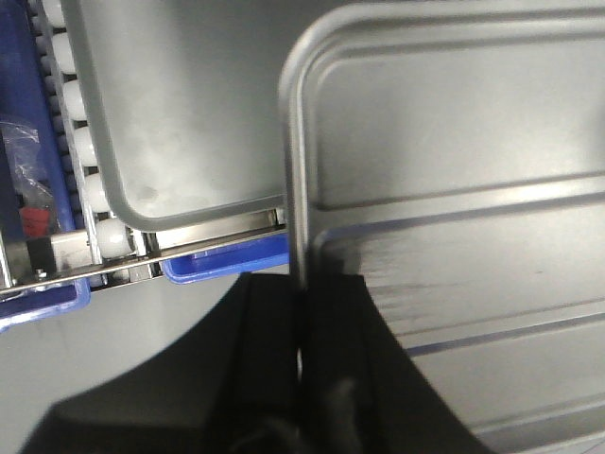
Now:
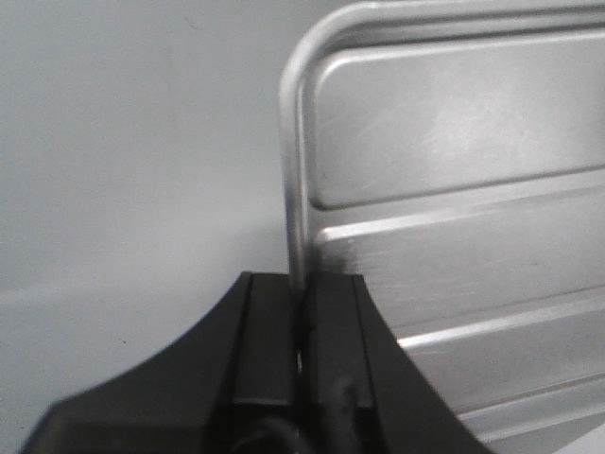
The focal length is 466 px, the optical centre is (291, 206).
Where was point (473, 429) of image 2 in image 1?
[479, 438]
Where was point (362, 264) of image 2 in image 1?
[366, 269]
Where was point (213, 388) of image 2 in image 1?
on the gripper
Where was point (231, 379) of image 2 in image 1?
on the gripper
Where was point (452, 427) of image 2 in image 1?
on the gripper
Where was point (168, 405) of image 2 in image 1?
on the gripper
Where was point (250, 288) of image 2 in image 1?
on the gripper
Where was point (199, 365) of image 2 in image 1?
on the gripper
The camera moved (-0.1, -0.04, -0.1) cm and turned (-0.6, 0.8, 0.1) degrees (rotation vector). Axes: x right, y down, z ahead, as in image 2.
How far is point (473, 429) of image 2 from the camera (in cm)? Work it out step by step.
Match in image 1: (479, 438)
Lens distortion: small
With the camera's turn undone = (479, 438) rotated by (0.6, -0.8, -0.1) degrees = (471, 430)
Shift in x = 471 − 473 = -2 px, too small to triangulate
Estimated depth ≈ 15.6 cm
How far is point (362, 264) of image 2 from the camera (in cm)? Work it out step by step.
Match in image 1: (366, 269)
Lens distortion: small
With the camera's turn undone = (366, 269) rotated by (0.6, -0.8, -0.1) degrees = (359, 264)
Shift in x = 359 − 362 = -3 px, too small to triangulate
Estimated depth ≈ 12.7 cm
